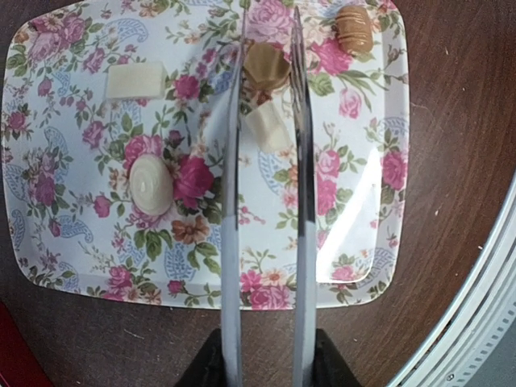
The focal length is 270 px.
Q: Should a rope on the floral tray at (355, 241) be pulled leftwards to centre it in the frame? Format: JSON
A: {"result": "yes"}
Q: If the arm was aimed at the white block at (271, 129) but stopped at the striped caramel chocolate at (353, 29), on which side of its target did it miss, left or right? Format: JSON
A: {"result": "right"}
